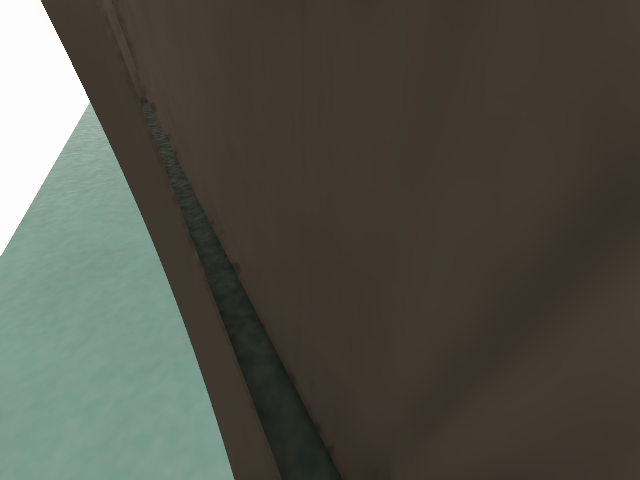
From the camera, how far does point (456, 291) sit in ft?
0.448

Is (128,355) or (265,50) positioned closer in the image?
(265,50)

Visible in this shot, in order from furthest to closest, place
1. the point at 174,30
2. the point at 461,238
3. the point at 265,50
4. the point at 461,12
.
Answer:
1. the point at 174,30
2. the point at 265,50
3. the point at 461,238
4. the point at 461,12

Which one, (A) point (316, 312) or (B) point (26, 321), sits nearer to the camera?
(A) point (316, 312)

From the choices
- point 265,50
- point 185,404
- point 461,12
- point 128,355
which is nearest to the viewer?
point 461,12

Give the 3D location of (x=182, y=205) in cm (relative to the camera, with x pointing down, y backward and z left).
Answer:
(-22.4, -153.7, 89.2)

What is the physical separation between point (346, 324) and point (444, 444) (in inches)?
5.01

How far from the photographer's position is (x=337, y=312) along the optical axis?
11.18 inches

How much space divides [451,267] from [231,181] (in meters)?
0.521

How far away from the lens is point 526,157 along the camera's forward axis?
0.091 m

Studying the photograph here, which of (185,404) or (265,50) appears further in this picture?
(185,404)

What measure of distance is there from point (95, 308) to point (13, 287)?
41.3cm

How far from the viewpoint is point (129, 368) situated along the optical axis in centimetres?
74.2

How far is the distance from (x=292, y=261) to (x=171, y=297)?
0.843m

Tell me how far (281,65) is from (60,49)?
9381mm

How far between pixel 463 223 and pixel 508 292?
0.038m

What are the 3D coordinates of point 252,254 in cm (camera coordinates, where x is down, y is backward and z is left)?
(3.8, -61.4, 17.5)

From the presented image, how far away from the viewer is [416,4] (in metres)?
0.107

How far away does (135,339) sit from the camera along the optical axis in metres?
0.817

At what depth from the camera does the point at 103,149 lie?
2.341m

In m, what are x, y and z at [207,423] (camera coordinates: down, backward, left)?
(0.495, -0.638, 0.303)

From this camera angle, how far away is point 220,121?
0.459 m

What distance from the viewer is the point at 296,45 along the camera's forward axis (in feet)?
0.617
